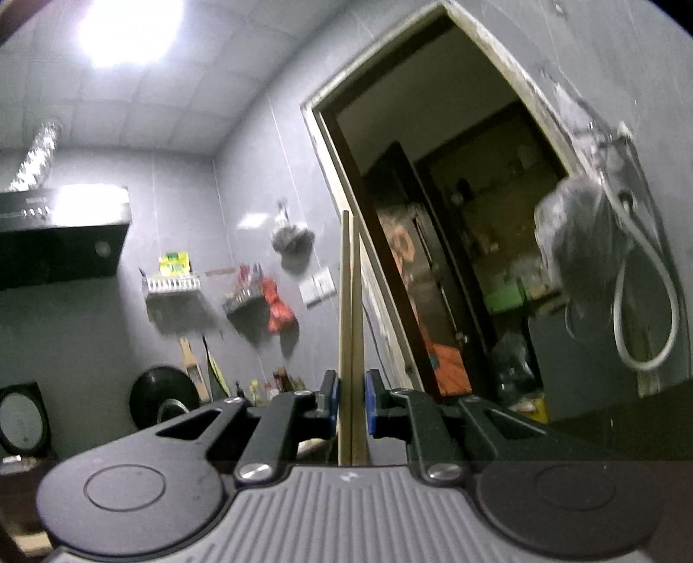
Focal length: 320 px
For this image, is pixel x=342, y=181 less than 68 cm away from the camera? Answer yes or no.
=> no
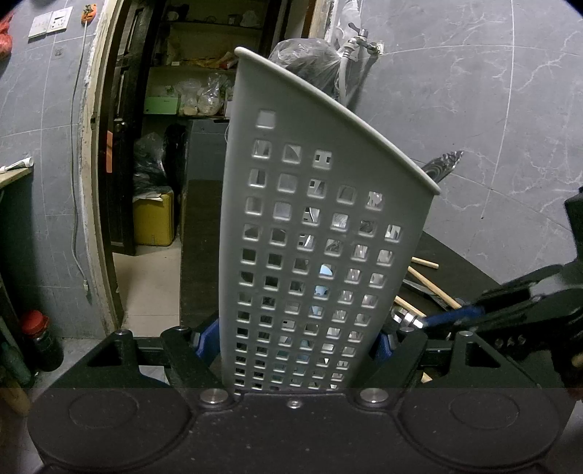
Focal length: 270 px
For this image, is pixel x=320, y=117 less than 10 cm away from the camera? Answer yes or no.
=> yes
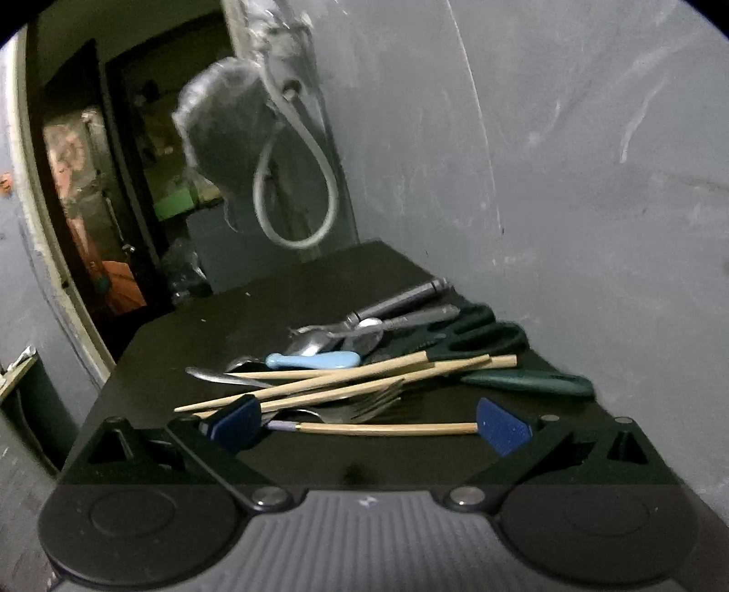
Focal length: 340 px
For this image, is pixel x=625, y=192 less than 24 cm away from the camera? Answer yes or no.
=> yes
